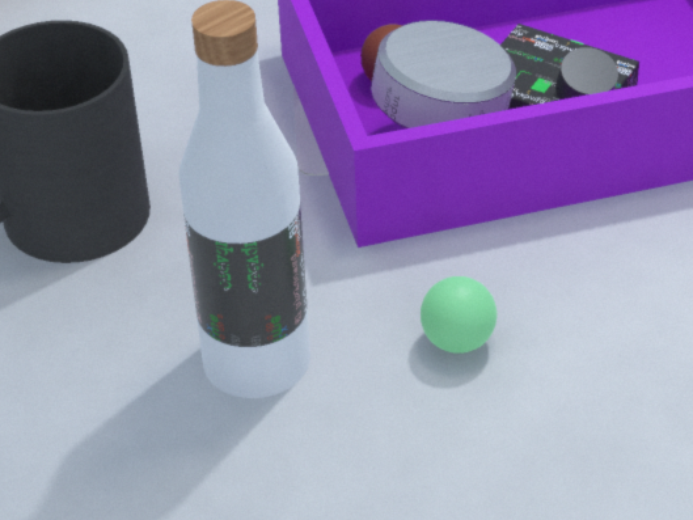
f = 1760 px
**From this vantage point, how far off is the ball at (459,315)?
A) 0.954 m
B) 2.008 m**
A

**I need to know which of pixel (498,67) and pixel (233,100) is farther from the camera.
A) pixel (498,67)
B) pixel (233,100)**
A

**what's the real distance the mug at (55,156) to pixel (498,67)
A) 0.548 m
B) 0.269 m**
B

**I need to know if the mug at (55,156) is closer than 0.7 m to the camera.
A) Yes
B) No**
B

